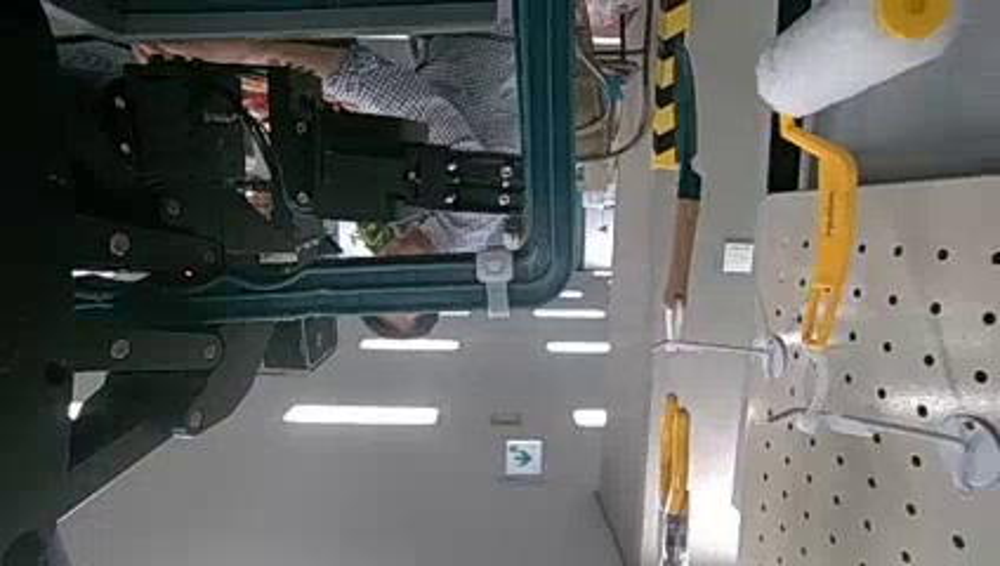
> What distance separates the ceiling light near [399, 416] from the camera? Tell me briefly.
Depth: 368.2 centimeters.
